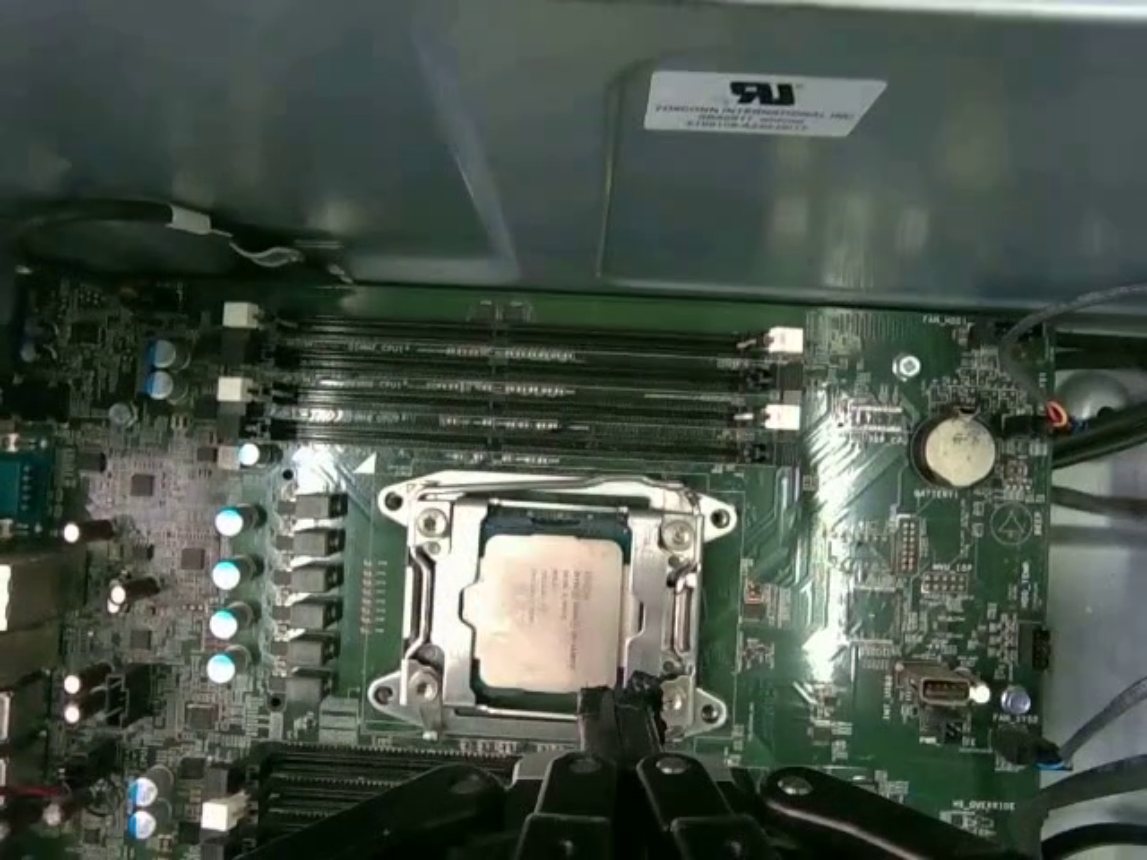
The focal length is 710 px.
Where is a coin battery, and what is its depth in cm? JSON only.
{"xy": [950, 448], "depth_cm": 20.2}
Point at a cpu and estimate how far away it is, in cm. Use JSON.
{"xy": [547, 610], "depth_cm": 20.0}
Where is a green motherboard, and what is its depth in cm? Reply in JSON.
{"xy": [861, 574], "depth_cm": 20.7}
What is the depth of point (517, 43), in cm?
9.0
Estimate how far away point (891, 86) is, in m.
0.093
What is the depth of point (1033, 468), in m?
0.208
